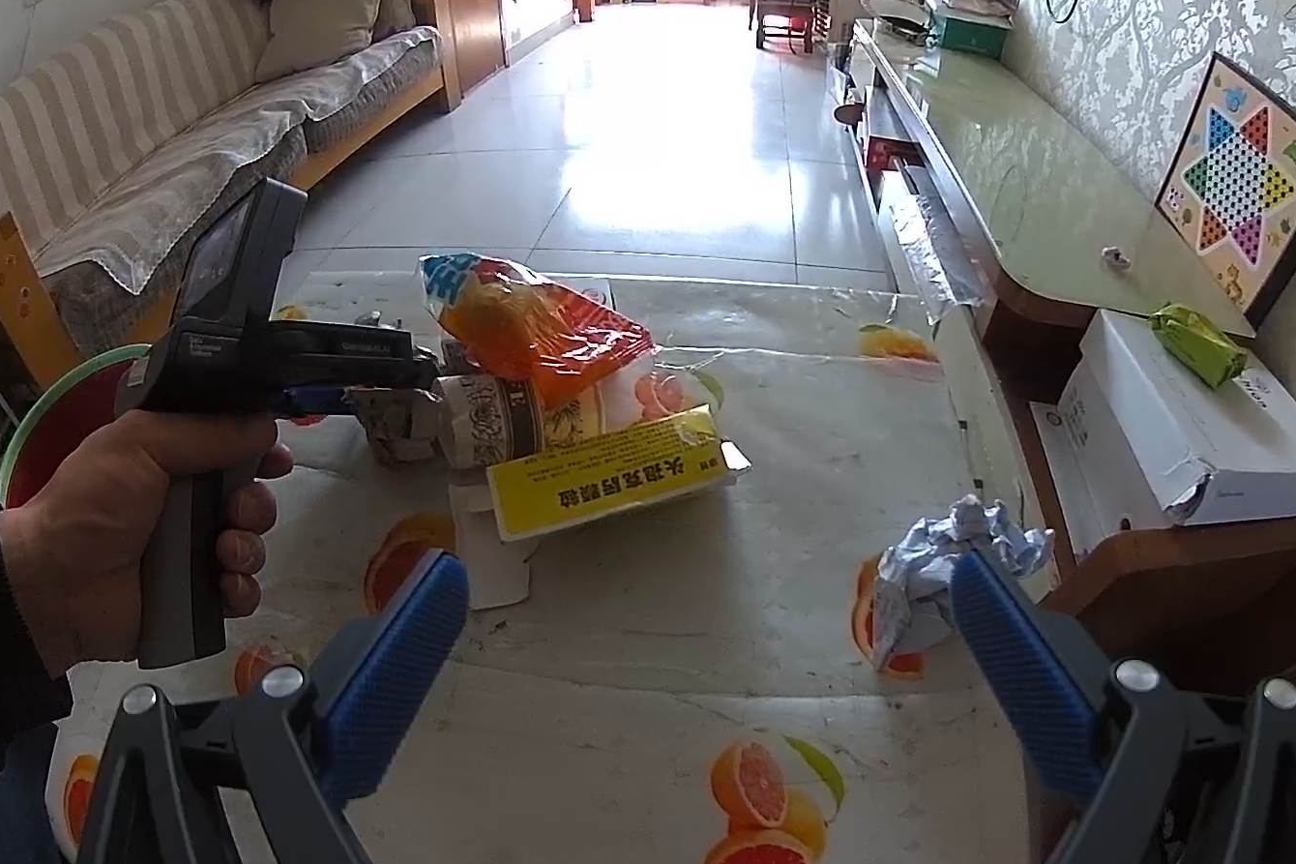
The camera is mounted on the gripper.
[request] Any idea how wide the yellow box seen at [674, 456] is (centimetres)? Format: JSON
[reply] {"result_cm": 3.6}
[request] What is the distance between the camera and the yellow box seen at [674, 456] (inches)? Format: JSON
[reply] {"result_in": 10.3}
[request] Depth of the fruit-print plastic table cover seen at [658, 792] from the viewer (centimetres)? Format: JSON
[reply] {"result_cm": 19.7}
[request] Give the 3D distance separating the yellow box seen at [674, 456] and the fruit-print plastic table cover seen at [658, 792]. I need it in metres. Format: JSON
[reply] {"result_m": 0.147}
